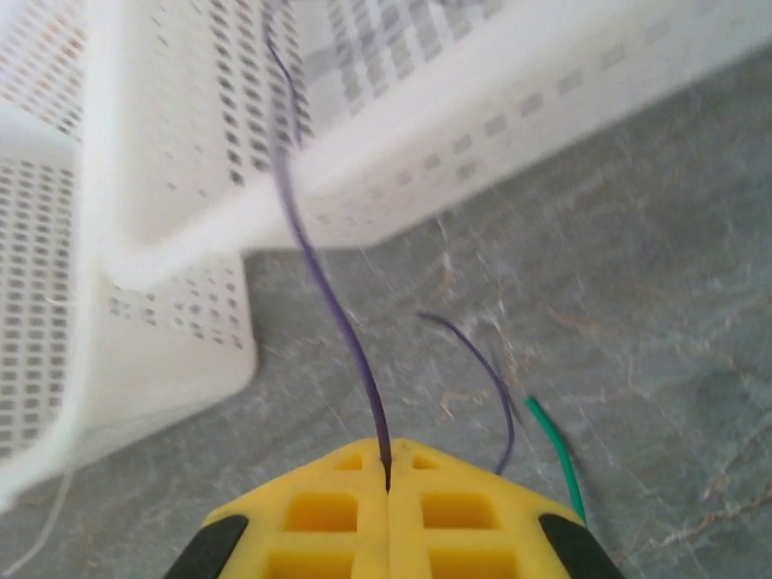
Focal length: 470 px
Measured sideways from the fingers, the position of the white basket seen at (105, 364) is 93mm left.
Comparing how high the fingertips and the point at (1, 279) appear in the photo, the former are lower.
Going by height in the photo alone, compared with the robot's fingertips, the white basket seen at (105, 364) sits higher.
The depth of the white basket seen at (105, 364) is 151mm.
